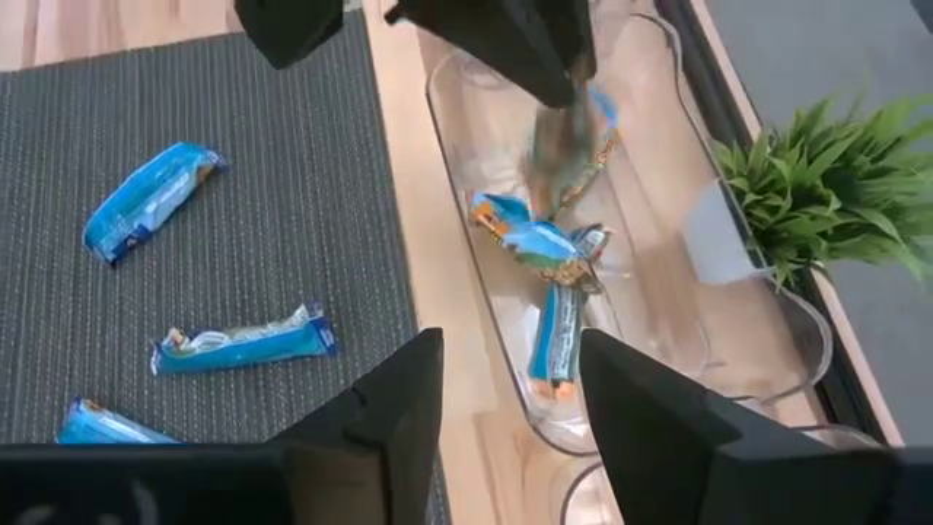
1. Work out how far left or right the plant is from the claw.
right by 18.6 cm
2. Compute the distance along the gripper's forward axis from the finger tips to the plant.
15.8 cm
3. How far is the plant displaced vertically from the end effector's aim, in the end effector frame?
up by 1.0 cm
